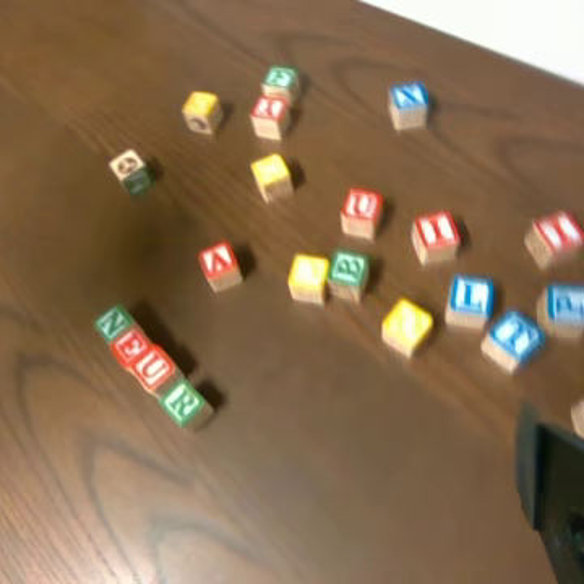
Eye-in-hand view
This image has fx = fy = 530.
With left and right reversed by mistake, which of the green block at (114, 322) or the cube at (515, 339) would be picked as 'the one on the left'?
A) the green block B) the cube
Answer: B
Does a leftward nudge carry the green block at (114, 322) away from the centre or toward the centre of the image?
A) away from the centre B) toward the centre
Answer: A
